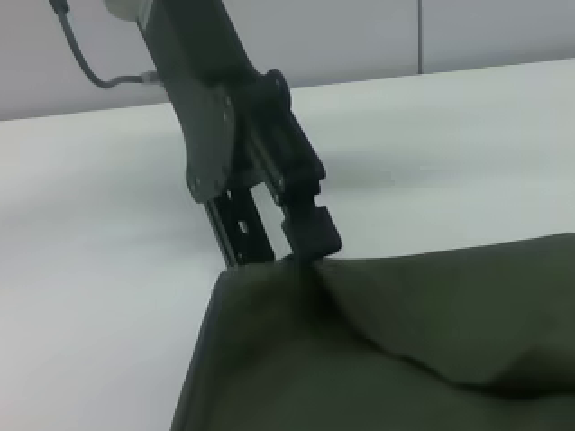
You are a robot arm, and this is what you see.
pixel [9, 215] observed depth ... 61.9 centimeters
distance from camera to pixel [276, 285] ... 46.1 centimeters
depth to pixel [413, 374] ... 41.9 centimeters
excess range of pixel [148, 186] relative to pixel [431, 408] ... 25.6 centimeters
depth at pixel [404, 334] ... 44.2 centimeters
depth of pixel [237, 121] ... 47.0 centimeters
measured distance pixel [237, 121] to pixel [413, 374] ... 13.4 centimeters
